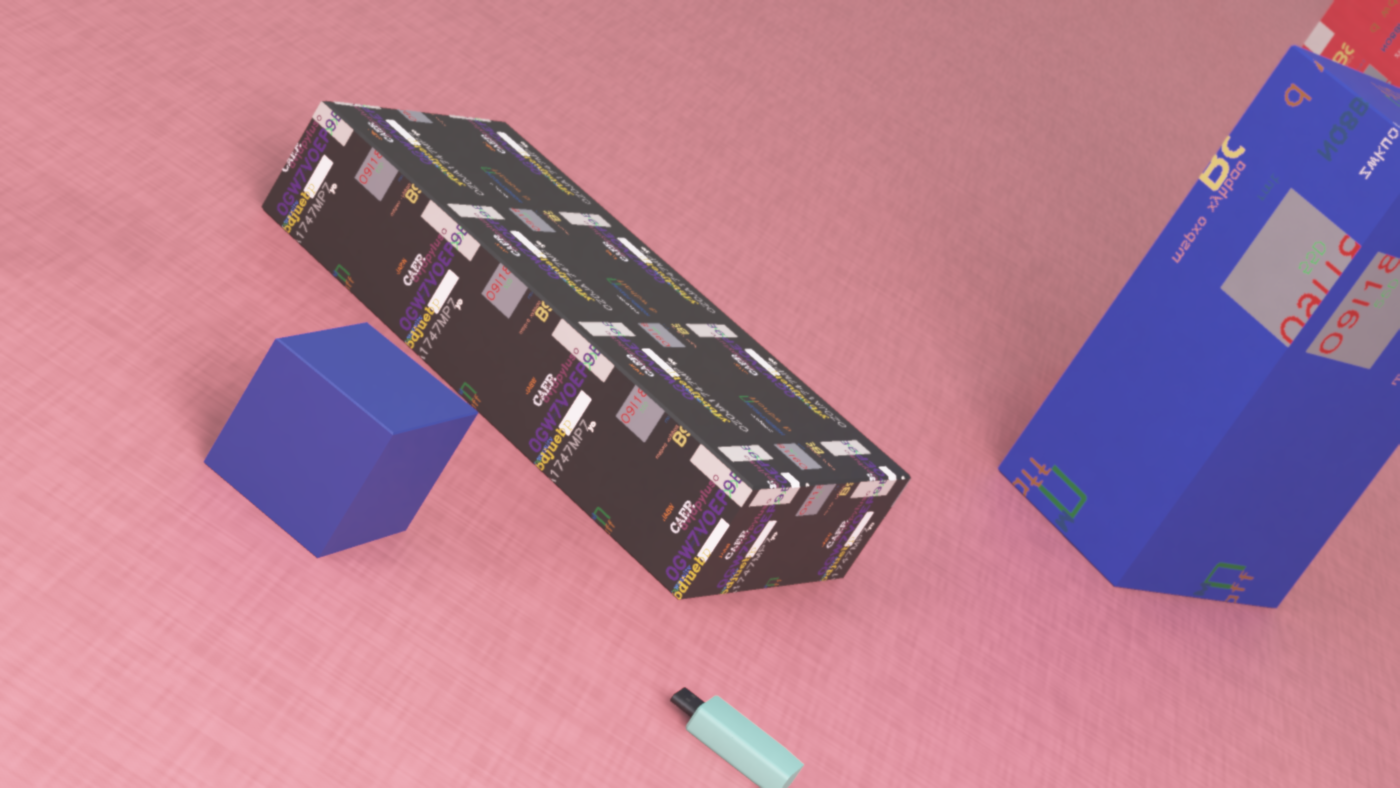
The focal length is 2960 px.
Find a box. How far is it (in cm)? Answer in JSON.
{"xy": [585, 350], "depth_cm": 76.5}
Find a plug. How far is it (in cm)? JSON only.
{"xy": [738, 740], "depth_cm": 68.6}
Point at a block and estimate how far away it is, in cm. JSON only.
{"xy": [339, 437], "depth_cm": 65.7}
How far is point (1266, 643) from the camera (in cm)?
98.3
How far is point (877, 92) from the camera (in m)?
1.35
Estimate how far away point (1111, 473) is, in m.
0.95
